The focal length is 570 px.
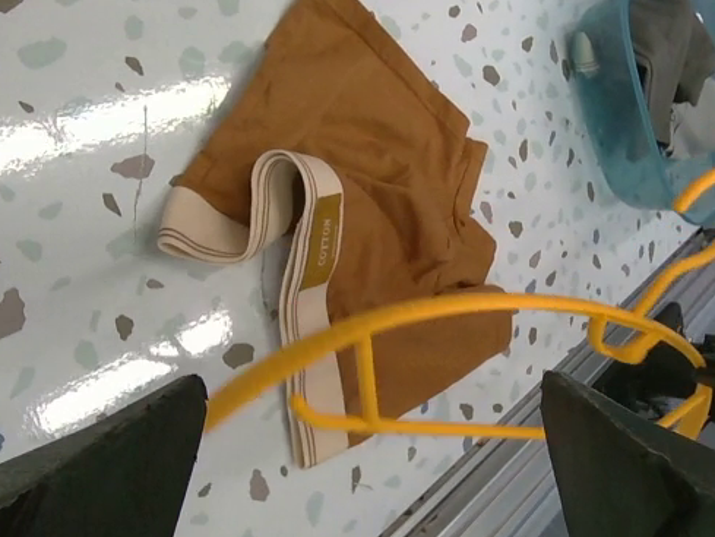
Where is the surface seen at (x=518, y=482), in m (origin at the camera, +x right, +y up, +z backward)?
(0.142, -0.189, -0.487)

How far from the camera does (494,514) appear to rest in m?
0.469

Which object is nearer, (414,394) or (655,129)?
(414,394)

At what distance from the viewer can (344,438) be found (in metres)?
0.364

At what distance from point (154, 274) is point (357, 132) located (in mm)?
153

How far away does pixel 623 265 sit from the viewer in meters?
0.599

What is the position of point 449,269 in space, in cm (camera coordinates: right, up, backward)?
(6.8, -0.1, -41.8)

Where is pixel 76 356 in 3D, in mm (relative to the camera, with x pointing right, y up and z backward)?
(-133, -42, -280)

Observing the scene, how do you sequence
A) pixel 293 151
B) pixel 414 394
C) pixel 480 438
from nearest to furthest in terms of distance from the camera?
pixel 293 151
pixel 414 394
pixel 480 438

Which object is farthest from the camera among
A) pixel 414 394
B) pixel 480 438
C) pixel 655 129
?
pixel 655 129

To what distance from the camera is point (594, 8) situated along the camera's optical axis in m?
0.504

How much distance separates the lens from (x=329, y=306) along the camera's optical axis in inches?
14.18

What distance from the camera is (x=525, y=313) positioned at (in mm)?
492

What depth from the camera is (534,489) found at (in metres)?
0.500

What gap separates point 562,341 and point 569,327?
19 mm

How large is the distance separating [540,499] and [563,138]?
1.107 ft

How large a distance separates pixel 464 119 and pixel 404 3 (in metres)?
0.091

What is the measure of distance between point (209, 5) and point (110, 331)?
0.594 ft

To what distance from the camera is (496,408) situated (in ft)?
1.542

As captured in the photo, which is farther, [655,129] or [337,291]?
[655,129]

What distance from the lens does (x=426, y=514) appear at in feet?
1.385

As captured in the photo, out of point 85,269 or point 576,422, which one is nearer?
point 576,422
